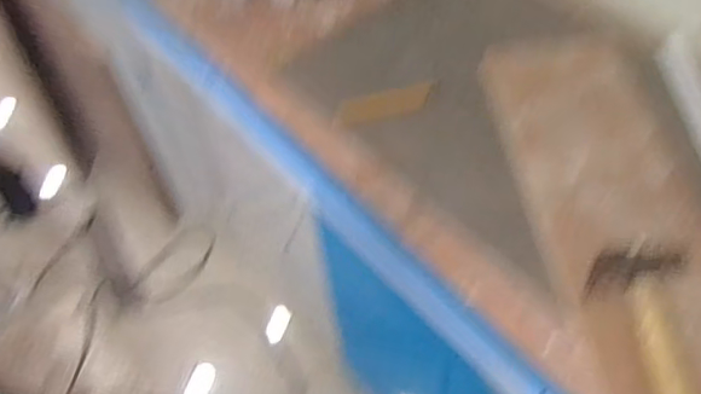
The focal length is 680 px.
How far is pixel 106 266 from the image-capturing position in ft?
5.940

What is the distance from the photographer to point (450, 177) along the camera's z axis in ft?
3.038

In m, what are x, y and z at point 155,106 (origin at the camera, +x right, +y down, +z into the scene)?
(-0.461, -0.213, 1.596)

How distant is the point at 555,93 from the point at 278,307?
92.5 cm

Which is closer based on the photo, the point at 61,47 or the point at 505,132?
the point at 505,132

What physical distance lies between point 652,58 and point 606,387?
0.526 m

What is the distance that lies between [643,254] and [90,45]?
46.20 inches

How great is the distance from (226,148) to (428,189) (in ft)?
3.305

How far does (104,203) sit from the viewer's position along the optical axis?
6.176 ft

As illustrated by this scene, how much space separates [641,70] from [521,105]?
0.195m

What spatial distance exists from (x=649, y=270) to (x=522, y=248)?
0.488 ft

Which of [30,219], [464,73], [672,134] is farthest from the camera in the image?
[30,219]

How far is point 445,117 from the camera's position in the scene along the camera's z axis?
98.6 cm

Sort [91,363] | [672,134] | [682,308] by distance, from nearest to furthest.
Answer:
1. [682,308]
2. [672,134]
3. [91,363]

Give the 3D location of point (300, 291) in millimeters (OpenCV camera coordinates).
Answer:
(-128, 242, 1722)

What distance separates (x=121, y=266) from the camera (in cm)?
181.1

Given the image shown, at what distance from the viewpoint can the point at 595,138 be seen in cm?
93.1

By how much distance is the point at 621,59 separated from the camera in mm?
1017

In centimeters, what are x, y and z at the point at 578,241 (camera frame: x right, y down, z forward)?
(28.5, 5.5, 84.4)

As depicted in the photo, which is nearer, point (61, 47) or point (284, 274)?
point (61, 47)

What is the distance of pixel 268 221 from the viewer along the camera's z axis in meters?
1.823

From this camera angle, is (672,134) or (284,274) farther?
(284,274)

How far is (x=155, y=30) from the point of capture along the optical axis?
1469 mm
